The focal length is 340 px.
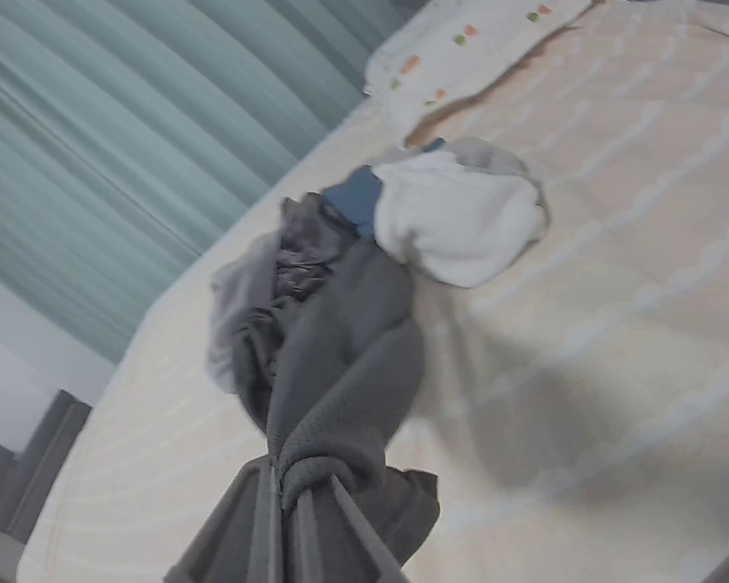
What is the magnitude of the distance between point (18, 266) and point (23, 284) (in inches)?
7.74

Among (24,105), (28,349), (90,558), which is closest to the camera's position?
(90,558)

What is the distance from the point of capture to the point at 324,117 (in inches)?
54.53

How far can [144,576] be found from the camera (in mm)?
315

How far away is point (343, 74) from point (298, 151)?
0.396m

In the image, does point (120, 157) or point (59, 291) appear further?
point (59, 291)

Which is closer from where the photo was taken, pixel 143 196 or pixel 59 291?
pixel 143 196

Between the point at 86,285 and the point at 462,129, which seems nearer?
the point at 462,129

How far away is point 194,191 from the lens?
1533 millimetres

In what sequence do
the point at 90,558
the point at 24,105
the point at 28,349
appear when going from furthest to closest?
the point at 28,349 → the point at 24,105 → the point at 90,558

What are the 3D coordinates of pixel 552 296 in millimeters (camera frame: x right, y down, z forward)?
(146, 4, 259)

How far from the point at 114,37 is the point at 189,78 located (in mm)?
416

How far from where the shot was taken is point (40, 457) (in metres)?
1.566

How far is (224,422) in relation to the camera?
44.7 cm

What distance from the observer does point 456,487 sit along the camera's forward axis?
215mm

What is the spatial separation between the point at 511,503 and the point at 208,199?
5.715 feet

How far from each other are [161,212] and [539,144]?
1783 millimetres

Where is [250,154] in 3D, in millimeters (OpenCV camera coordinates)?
(-509, -640, 1454)

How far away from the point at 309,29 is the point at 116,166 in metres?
1.170

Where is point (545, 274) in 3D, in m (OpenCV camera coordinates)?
(0.149, -0.013, 0.274)

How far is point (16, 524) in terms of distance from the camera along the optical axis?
1.188 meters

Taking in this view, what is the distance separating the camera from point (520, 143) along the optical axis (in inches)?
15.34

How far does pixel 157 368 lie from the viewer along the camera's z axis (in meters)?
0.826
